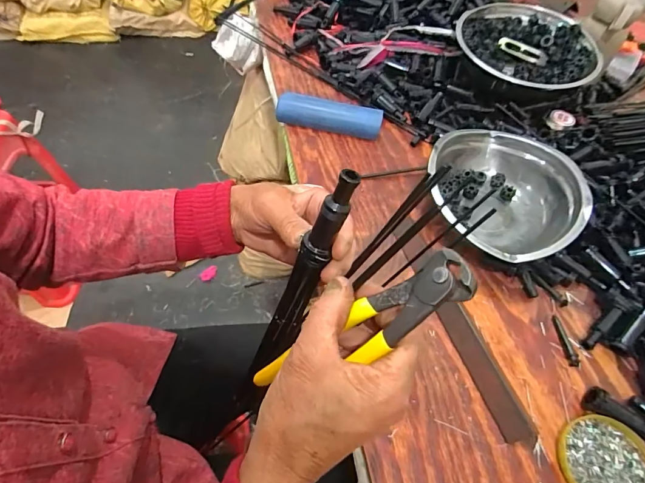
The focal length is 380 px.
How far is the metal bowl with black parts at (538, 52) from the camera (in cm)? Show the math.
Endpoints: (454, 33), (602, 60)
Real size: about 24.9 cm
Size in pixels = sqrt((602 - 454)^2 + (60 - 33)^2) = 150 px
Depth = focal length * real size / size in pixels = 380 * 24.9 / 150 = 63.1 cm
